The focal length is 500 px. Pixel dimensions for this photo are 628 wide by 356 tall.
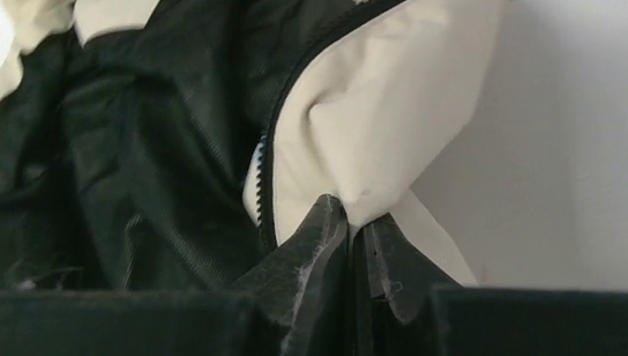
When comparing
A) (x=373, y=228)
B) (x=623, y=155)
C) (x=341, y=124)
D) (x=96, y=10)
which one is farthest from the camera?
(x=96, y=10)

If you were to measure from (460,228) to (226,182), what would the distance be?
6.79 inches

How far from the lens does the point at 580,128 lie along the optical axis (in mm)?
284

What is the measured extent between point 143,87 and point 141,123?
36mm

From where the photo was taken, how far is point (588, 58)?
283 mm

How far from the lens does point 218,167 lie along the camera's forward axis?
0.383 m

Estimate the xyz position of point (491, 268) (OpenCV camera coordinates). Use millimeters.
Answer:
(111, 57, 307)

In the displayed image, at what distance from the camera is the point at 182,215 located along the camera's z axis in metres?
0.385

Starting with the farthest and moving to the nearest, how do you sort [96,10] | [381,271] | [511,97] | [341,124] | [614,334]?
[96,10] → [511,97] → [341,124] → [381,271] → [614,334]

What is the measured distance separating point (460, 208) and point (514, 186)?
3.8 centimetres

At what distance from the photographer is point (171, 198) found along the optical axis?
392 millimetres

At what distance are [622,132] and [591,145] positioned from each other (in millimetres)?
18

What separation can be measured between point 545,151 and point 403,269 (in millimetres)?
241

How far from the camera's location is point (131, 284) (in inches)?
16.46

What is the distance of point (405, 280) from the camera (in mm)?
86

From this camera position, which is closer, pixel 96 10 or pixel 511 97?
pixel 511 97

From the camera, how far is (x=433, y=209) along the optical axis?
0.330 meters

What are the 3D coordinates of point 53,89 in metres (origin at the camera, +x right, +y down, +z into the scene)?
(-0.249, -0.086, 0.496)

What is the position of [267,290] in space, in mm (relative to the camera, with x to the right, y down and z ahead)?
(-7, 18, 82)

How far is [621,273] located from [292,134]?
0.742 ft

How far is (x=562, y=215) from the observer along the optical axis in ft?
0.939

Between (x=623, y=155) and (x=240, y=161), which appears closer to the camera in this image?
(x=623, y=155)

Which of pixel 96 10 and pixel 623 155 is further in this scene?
pixel 96 10
